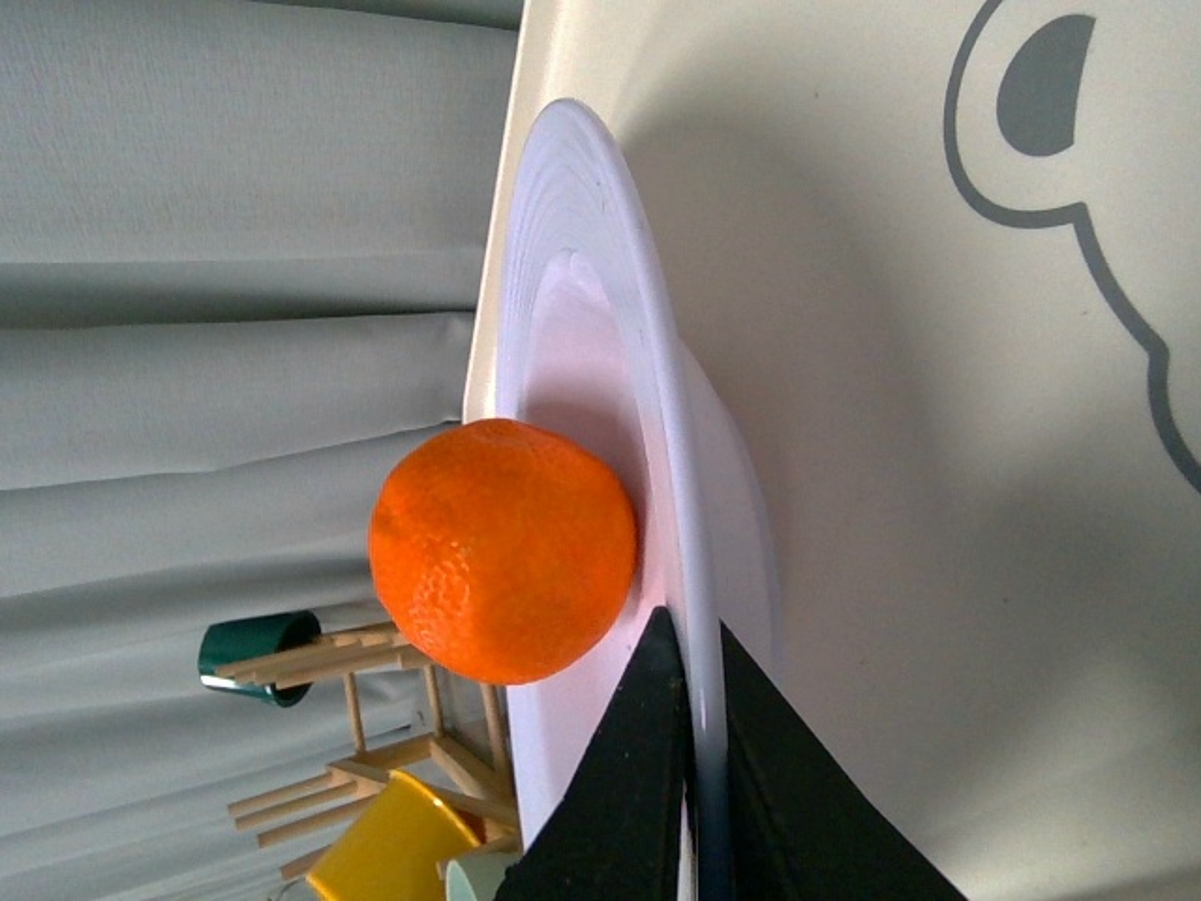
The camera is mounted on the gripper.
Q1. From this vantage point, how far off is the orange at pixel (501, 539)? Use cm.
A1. Depth: 15 cm.

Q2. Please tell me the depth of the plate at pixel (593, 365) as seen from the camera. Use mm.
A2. Somewhere near 193 mm.

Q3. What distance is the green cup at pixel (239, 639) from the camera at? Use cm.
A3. Somewhere near 55 cm.

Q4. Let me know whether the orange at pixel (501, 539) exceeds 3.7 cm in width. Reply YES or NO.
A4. YES

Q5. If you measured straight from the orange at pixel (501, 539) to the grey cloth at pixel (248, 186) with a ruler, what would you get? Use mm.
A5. About 195 mm apart.

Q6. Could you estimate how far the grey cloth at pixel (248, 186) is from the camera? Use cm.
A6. Approximately 26 cm.

